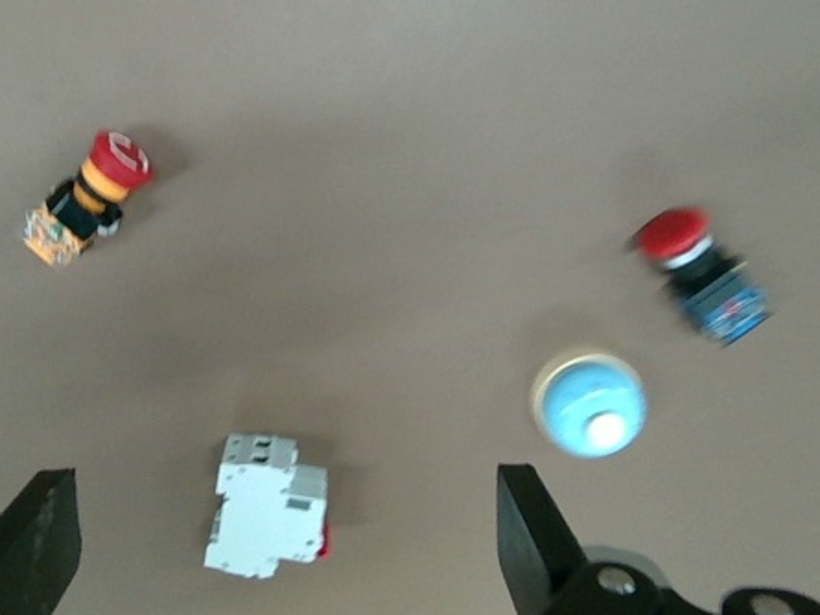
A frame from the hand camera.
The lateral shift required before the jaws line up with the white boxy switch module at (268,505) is three centimetres to the left.
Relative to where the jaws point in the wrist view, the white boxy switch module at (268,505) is fourteen centimetres down.
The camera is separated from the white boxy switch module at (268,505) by forty-three centimetres.
